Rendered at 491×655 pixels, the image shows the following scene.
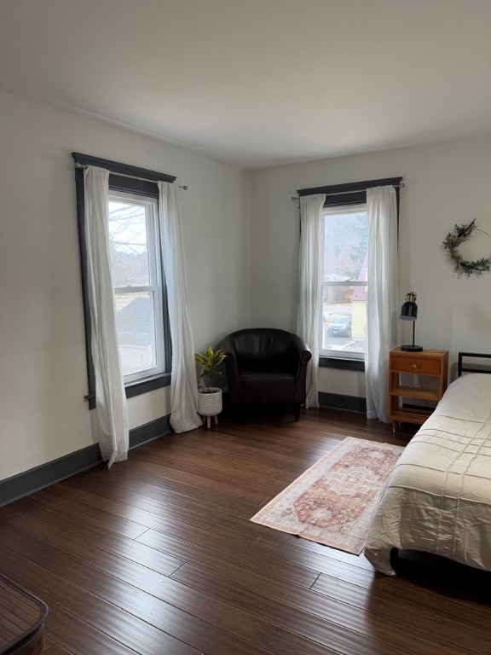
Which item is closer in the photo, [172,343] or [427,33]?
[427,33]

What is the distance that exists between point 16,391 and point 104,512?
99 centimetres

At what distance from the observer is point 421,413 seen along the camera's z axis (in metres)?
4.20

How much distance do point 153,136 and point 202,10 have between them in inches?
78.1

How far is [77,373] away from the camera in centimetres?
339

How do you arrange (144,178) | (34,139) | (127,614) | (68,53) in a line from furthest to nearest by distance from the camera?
(144,178), (34,139), (68,53), (127,614)

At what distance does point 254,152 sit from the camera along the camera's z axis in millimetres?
4414

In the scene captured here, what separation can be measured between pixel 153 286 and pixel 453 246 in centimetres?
280

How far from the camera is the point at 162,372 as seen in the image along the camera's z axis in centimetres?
423

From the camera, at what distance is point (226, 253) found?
16.4 feet

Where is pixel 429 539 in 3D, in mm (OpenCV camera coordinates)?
(865, 998, 2102)

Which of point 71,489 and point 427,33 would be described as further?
point 71,489

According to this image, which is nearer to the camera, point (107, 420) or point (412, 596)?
point (412, 596)

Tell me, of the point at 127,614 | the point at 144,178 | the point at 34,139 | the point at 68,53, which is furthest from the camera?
the point at 144,178

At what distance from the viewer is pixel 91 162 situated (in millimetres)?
3381

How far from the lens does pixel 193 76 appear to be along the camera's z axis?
8.73 feet

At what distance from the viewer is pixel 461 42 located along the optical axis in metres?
2.30

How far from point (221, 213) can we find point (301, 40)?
8.87 ft

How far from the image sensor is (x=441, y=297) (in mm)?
4246

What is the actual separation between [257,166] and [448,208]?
2093 mm

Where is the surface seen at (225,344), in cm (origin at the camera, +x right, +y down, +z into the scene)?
(-21, 18, 457)

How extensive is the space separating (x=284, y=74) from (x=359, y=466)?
2.74 meters

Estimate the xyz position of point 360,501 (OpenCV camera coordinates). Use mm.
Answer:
(740, 1126, 2881)
